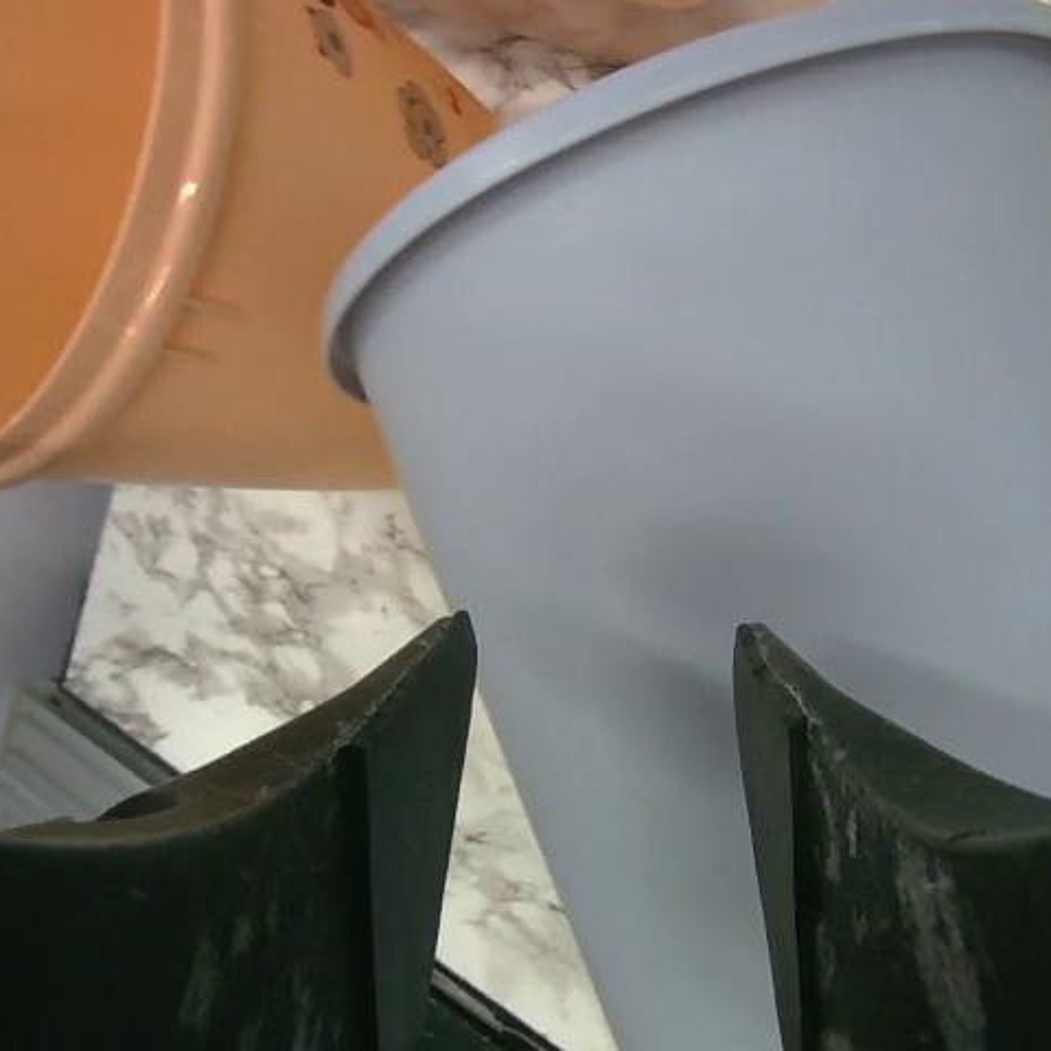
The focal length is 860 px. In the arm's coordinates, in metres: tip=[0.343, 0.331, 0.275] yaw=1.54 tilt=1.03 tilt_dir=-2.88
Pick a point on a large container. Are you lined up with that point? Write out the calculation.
Large container: at (754, 338)
Spot straight below the gripper: (686, 636)
Offset right in the picture ≈ 0.020 m
Offset up in the picture ≈ 0.060 m
Picture right, in the arm's axes = (cos(yaw), sin(yaw)) = (cos(1.54), sin(1.54)) = (0.031, 1.000)
Picture up, in the arm's axes = (-sin(yaw), cos(yaw)) = (-1.000, 0.031)
Move = offset right × picture right + offset up × picture up = 0.020 × (0.031, 1.000) + 0.060 × (-1.000, 0.031) = (-0.059, 0.022) m
New position = tip + move = (0.343, 0.331) + (-0.059, 0.022) = (0.284, 0.353) m
Distance to move = √((-0.059)² + 0.022²) = 0.063 m
Lined up (within 0.02 m)? 0.063 ≥ 0.02, so no
